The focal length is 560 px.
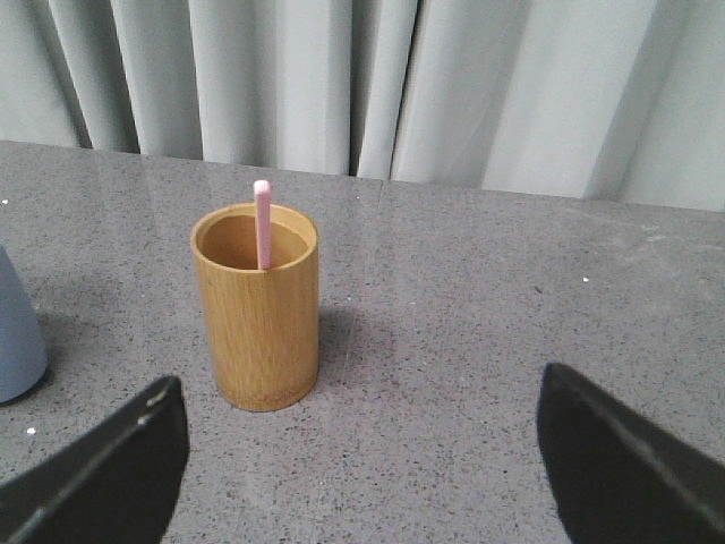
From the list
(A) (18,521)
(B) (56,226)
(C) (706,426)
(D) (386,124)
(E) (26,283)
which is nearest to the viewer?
(A) (18,521)

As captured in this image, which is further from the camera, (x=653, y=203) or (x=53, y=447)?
(x=653, y=203)

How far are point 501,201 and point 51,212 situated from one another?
50.4 centimetres

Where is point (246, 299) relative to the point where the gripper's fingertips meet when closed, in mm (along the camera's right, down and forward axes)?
(-71, -7, 221)

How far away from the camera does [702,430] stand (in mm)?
412

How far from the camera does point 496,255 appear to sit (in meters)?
0.58

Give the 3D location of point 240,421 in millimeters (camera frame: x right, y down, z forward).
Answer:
(-84, 115, 399)

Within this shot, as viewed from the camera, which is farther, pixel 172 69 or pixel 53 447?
pixel 172 69

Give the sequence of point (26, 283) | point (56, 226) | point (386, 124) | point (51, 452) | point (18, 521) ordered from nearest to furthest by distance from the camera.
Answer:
point (18, 521)
point (51, 452)
point (26, 283)
point (56, 226)
point (386, 124)

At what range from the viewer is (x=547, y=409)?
0.11 metres

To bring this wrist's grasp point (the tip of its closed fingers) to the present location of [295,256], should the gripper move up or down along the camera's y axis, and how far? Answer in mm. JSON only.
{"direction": "up", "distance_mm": 33}

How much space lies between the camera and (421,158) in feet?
2.23

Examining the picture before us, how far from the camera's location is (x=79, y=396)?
0.41 metres

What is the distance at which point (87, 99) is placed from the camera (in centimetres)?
69.0

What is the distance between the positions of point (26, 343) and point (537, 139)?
0.56 metres

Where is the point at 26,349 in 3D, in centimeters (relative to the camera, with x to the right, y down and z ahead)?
(-22.6, 6.2, 38.2)

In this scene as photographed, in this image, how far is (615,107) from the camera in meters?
0.62

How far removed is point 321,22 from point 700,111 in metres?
0.44

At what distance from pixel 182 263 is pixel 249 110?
0.802ft

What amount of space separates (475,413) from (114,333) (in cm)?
29.6

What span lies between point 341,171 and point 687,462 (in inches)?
25.66

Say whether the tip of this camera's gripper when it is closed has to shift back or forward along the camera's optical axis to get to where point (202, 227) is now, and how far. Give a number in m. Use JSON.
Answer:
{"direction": "forward", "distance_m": 0.250}

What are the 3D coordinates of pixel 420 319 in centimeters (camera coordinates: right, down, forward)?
(5.5, 5.4, 49.6)

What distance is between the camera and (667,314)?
0.52 m

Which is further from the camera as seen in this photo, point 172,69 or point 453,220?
point 172,69

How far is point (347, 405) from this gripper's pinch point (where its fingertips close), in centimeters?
30.8

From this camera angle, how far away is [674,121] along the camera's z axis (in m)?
0.65
